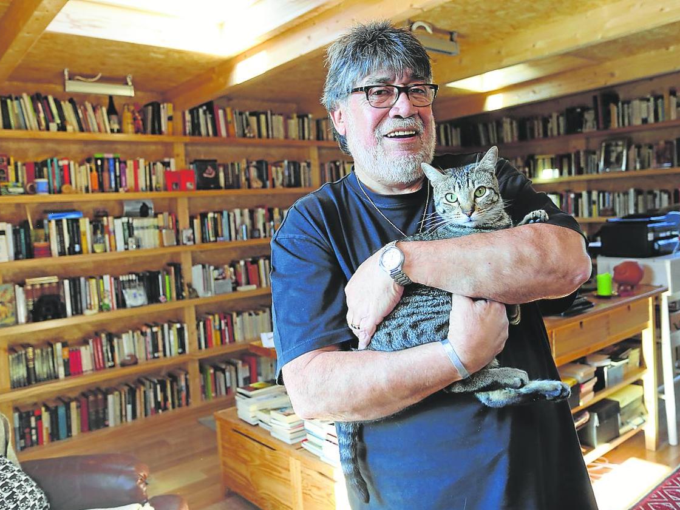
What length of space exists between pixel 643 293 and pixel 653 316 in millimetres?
226

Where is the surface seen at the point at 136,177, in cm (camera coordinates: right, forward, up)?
(-150, 425, 57)

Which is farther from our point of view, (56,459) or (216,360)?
(216,360)

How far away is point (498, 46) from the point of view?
3.67 meters

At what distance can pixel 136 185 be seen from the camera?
425cm

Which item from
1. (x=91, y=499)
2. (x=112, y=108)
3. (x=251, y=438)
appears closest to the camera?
(x=91, y=499)

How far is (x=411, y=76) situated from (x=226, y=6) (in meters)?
2.52

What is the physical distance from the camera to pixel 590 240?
5.08m

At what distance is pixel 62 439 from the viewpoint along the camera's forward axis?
391 cm

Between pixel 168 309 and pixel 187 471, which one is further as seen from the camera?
pixel 168 309

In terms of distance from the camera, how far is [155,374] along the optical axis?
453 cm

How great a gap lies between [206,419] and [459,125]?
4170mm

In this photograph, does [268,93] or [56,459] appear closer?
[56,459]

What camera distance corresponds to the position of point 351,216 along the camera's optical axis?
104cm

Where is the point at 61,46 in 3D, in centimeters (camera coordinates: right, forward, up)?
(-155, 321, 116)

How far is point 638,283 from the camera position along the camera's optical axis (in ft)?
10.8

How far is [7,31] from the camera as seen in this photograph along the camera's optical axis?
8.68 ft

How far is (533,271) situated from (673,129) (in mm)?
5151

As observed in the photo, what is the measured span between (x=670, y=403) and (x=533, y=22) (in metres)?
2.34

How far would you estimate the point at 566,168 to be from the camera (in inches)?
226

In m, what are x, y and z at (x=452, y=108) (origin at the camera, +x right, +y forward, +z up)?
(1.11, 5.71, 1.45)

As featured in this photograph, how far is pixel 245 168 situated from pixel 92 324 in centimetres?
171

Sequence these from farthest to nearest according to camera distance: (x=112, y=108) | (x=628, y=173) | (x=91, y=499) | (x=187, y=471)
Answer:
(x=628, y=173) > (x=112, y=108) > (x=187, y=471) > (x=91, y=499)
